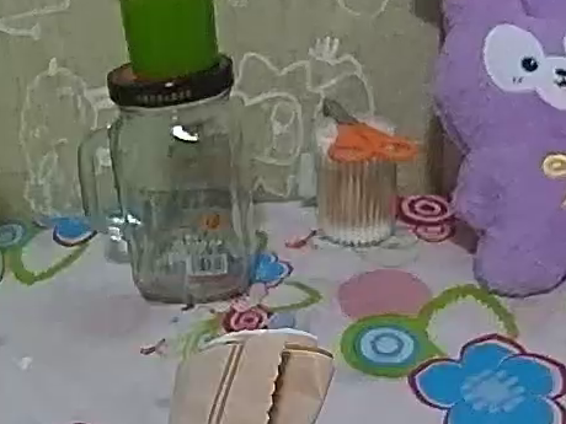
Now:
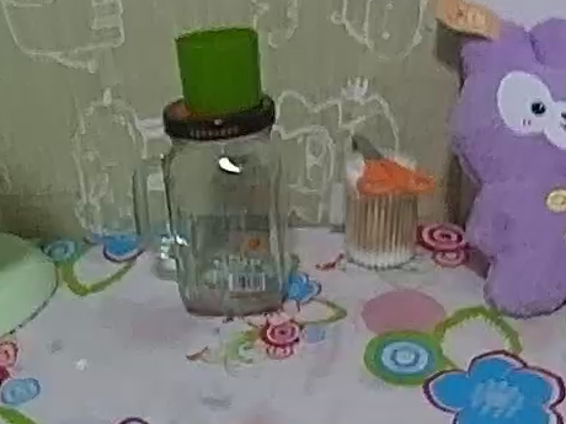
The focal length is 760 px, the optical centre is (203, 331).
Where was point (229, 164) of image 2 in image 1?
[184, 132]
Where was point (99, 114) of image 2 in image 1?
[44, 86]
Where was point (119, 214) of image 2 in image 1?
[70, 194]
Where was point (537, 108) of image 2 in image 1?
[528, 64]
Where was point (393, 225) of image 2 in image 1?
[370, 197]
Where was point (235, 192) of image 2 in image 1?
[193, 164]
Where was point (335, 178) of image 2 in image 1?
[304, 147]
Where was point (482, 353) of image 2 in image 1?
[474, 339]
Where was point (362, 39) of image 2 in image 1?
out of view
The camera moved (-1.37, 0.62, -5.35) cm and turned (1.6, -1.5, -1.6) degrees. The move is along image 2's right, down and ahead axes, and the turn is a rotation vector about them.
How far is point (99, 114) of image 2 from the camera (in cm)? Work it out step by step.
Same point in image 1: (44, 86)
Lens distortion: too large to triangulate
Depth ≈ 60.0 cm
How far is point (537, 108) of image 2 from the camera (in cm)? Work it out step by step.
Same point in image 1: (528, 64)
Lens distortion: too large to triangulate
Depth ≈ 46.6 cm
